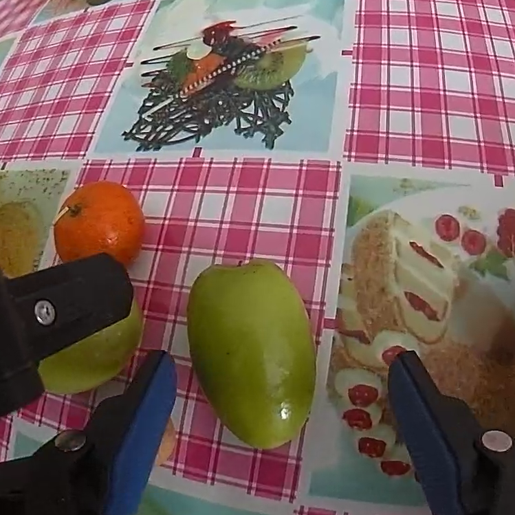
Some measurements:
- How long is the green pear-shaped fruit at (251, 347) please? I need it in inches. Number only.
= 2.1
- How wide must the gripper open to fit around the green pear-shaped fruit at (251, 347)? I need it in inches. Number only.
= 1.4
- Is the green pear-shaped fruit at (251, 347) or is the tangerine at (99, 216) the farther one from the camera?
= tangerine
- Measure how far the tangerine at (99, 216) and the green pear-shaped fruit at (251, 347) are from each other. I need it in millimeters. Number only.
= 74
